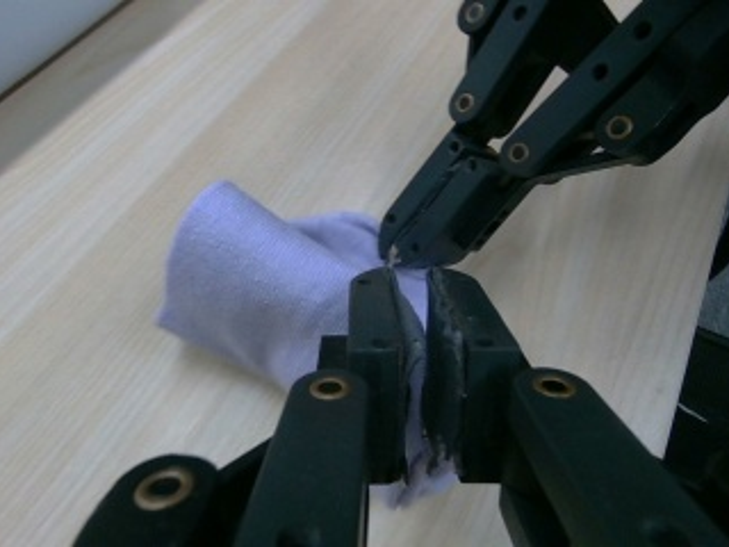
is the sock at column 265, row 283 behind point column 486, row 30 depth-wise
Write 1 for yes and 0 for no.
0
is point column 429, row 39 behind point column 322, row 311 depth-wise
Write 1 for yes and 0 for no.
1
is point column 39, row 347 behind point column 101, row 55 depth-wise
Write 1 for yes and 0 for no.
0
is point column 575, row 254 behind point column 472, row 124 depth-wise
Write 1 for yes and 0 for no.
1
